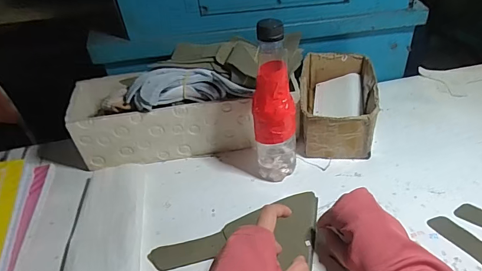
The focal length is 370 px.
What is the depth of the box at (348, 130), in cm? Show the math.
Edges: (335, 53), (335, 159)
Actual size ≈ 17.2 cm
Apparent size = 159 - 53 = 106 px
Depth = focal length · actual size / apparent size = 370 · 17.2 / 106 = 60.0 cm
